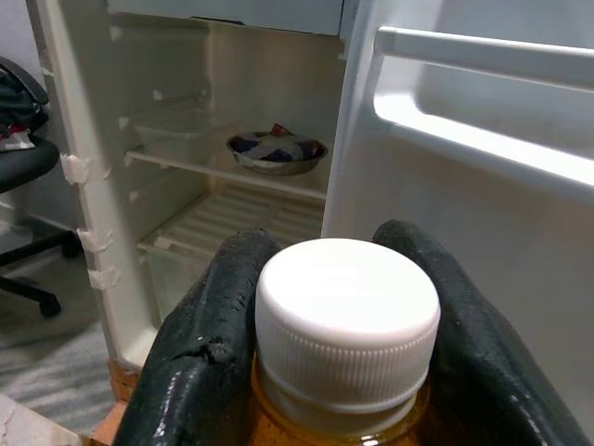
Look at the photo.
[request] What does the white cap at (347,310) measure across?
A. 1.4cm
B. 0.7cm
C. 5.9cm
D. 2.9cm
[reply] D
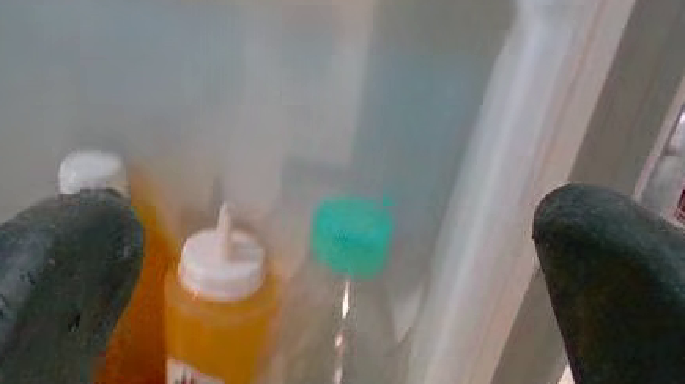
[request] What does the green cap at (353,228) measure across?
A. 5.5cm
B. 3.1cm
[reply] B
